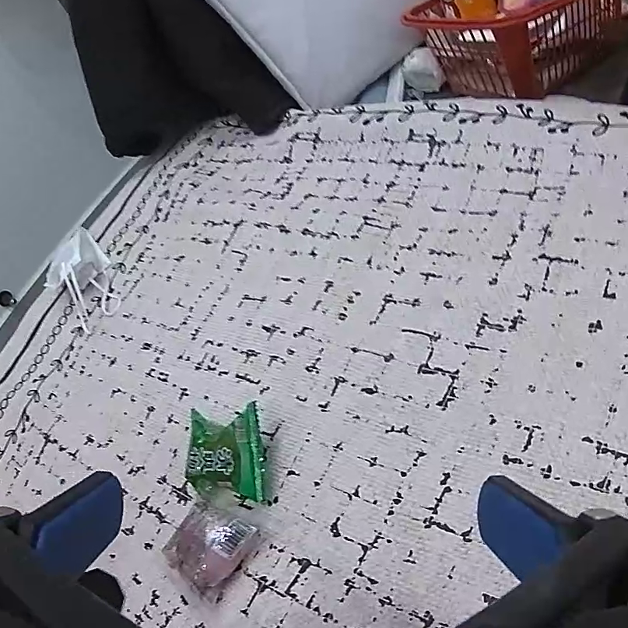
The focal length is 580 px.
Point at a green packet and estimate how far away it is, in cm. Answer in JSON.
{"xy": [224, 453], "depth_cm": 30.6}
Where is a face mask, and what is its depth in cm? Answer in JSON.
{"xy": [77, 267], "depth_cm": 51.1}
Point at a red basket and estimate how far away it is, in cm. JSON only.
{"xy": [531, 53], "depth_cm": 38.7}
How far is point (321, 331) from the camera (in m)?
0.361
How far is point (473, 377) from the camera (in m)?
0.295
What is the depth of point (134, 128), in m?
0.578
